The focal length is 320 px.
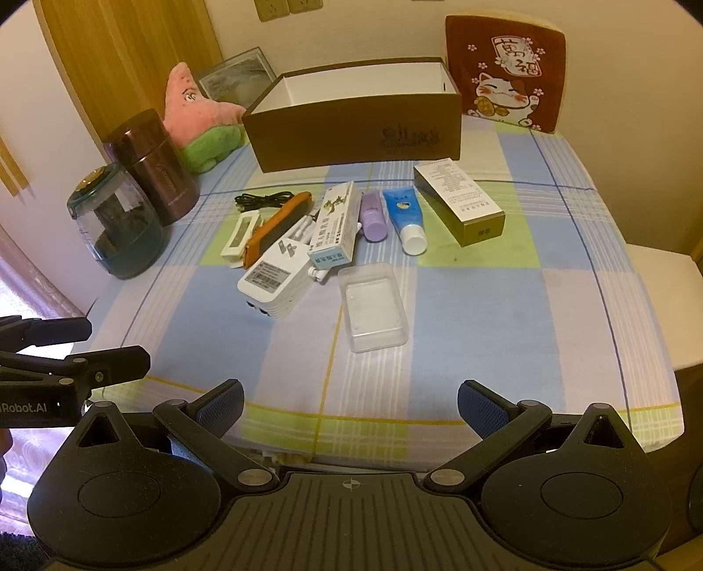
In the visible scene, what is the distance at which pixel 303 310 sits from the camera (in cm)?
35.2

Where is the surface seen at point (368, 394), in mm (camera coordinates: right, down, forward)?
(17, 80, 286)

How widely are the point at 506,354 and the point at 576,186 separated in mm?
339

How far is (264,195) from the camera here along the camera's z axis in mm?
499

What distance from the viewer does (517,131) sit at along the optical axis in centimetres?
51.2

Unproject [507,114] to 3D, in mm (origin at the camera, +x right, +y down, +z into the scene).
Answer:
(311, -374, 516)

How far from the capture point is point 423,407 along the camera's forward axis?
27.0 centimetres

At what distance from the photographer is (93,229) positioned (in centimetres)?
35.2

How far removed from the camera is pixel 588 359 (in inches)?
10.20

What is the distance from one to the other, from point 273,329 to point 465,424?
214 mm

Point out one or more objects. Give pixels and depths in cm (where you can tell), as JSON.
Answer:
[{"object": "brown box", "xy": [356, 132], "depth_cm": 45.6}, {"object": "clear plastic tray", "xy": [374, 308]}]

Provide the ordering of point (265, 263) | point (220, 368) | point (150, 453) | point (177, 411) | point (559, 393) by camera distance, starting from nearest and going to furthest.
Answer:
1. point (150, 453)
2. point (177, 411)
3. point (559, 393)
4. point (220, 368)
5. point (265, 263)

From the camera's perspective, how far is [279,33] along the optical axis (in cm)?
62.3

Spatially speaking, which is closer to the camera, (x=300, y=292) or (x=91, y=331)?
(x=91, y=331)

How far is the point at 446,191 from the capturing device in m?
0.380

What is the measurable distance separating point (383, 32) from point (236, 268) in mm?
695

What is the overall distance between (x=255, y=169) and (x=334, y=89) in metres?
0.262

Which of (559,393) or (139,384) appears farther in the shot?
(139,384)
